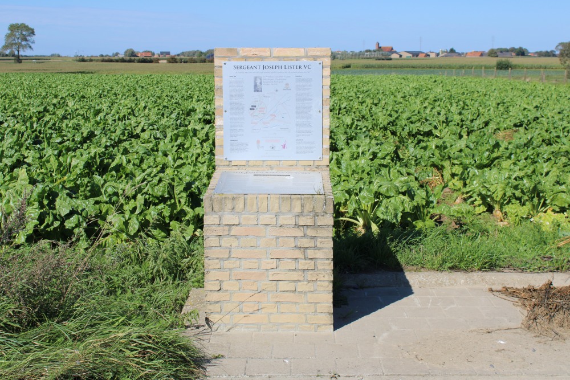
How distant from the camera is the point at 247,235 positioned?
439 cm

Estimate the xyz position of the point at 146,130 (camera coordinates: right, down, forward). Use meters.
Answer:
(-3.10, -1.33, 13.20)

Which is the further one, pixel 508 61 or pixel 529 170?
pixel 508 61

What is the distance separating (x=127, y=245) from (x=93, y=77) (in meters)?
40.9

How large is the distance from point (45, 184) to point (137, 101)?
1607cm

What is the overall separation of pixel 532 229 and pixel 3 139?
9723 millimetres

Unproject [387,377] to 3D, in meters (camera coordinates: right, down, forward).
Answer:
(0.66, 1.22, 3.81)

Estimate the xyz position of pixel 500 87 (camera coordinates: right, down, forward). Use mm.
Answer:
(10609, -5045, 28891)

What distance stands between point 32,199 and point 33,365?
123 inches

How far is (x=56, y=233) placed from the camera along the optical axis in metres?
6.52

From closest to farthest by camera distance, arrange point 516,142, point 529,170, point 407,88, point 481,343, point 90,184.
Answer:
point 481,343 → point 90,184 → point 529,170 → point 516,142 → point 407,88

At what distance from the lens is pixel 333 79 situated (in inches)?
1471

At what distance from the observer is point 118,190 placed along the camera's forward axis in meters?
6.56

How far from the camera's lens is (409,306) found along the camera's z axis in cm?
500

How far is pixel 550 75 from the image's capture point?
53.0 metres

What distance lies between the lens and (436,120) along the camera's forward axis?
14680mm

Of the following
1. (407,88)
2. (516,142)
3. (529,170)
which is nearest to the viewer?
(529,170)

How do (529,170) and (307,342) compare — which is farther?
(529,170)

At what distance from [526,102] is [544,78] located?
28.4 m

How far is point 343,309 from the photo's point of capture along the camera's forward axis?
4.96m

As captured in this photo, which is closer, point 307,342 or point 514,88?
point 307,342

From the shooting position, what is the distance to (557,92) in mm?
25547

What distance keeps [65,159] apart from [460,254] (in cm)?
544
